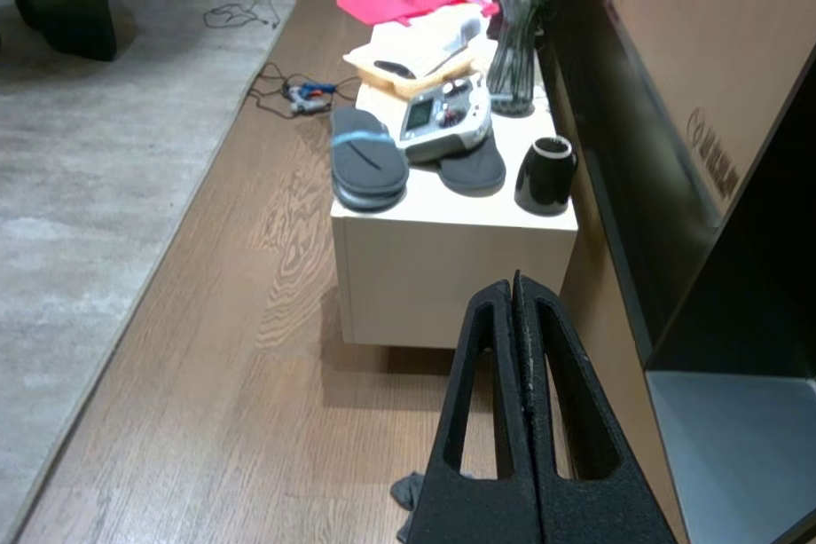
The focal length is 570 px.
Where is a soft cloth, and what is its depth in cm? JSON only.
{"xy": [368, 161], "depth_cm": 87.2}
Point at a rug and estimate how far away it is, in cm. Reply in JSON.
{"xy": [57, 145], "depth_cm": 154.6}
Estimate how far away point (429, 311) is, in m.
0.99
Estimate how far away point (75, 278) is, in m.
1.23
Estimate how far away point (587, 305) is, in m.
0.97
